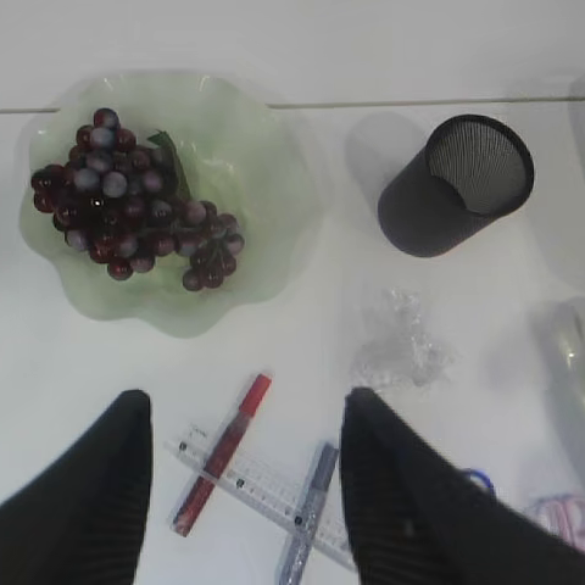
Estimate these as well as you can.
the move, not forward, that aims the claw at the red glue pen at [233, 438]? [meters] Return JSON. Count right and up as positive.
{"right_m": -0.007, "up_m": -0.208}
Estimate the camera's range to the red glue pen at [233, 438]. [meters] Return JSON.
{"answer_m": 0.456}
